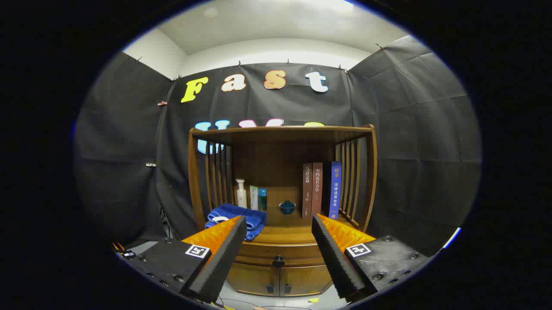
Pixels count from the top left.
distance from camera to the counter near x=280, y=235? Reply in plain English.
About 40.4 centimeters from the camera.
the depth at the blue towel near x=244, y=213? Reply in plain English.
Looks like 47.0 centimeters.
How far into the scene is the small bowl near x=287, y=207, counting from the camera? Reply in plain English.
57.6 centimeters or so.
Tell me the distance from the viewpoint to the surface at x=326, y=123. Reply in plain English.
Its depth is about 107.6 centimeters.
what depth is the wooden cabinet near x=282, y=181 at
Reply in plain English.
71.0 centimeters, roughly.
Estimate the camera's range to the surface at x=386, y=122. Reply in plain English.
The surface at x=386, y=122 sits about 76.0 centimeters away.
